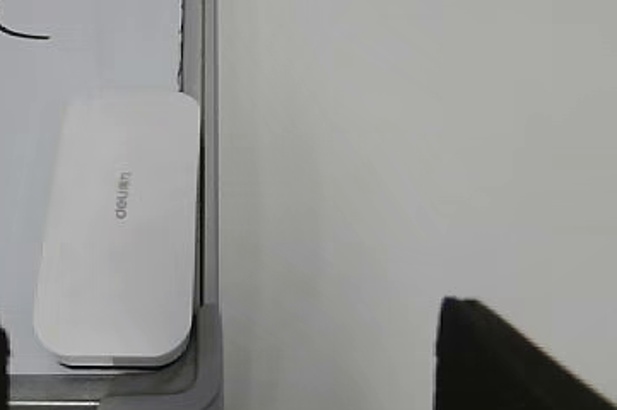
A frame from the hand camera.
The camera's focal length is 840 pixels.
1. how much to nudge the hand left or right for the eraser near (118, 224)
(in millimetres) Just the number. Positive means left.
+38
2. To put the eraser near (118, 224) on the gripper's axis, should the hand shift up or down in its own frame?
down
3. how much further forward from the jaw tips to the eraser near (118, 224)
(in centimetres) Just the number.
21.0
